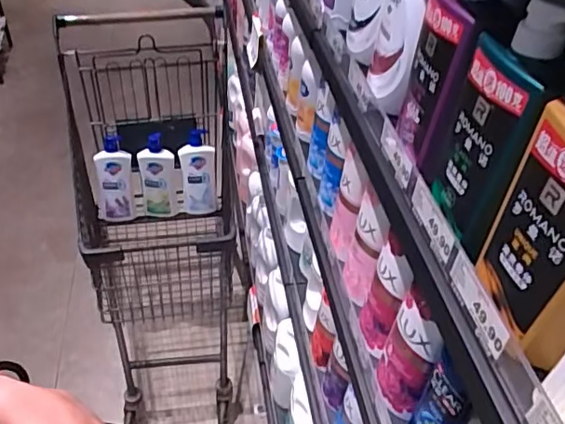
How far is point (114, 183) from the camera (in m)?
1.502
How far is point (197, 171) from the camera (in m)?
1.500
